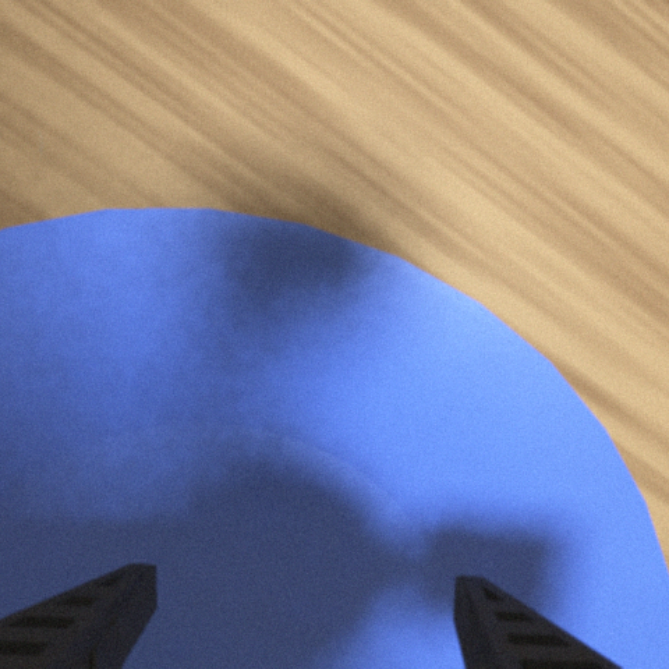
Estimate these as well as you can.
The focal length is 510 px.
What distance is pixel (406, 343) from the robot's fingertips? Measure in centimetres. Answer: approx 5.8 cm
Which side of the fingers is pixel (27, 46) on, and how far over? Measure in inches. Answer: 2.7 in left, roughly.
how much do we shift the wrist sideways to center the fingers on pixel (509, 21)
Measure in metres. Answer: Just about 0.048 m right.
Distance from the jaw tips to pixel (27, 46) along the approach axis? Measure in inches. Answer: Roughly 1.2 in.
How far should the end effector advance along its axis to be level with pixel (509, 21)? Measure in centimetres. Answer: 3.7 cm forward.
